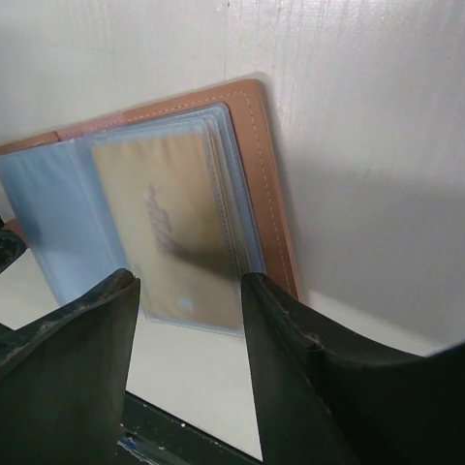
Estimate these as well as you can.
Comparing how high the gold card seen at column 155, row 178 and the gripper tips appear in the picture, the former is higher.
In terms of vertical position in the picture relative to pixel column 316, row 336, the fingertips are further up.
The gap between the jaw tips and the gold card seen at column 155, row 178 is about 4 cm.
